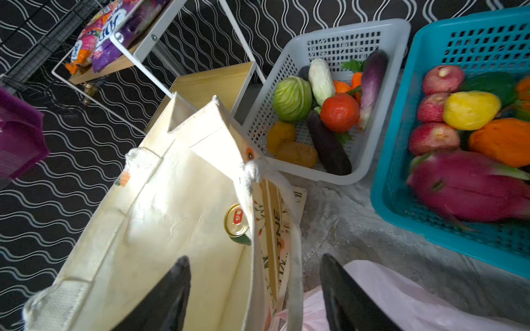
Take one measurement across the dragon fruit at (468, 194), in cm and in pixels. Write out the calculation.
True size ≈ 8.1 cm
Opposite edges: (468, 220), (469, 152)
Size in the image = √((469 - 468)² + (220 - 152)²) = 68 px
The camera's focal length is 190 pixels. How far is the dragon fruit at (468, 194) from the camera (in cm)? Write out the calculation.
Depth = focal length × true size / size in the image = 190 × 8.1 / 68 = 22.6 cm
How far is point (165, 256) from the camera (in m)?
0.280
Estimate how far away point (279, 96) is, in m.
0.414
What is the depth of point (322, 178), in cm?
28.9
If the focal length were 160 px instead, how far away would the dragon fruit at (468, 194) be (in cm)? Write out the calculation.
Depth = focal length × true size / size in the image = 160 × 8.1 / 68 = 19.1 cm
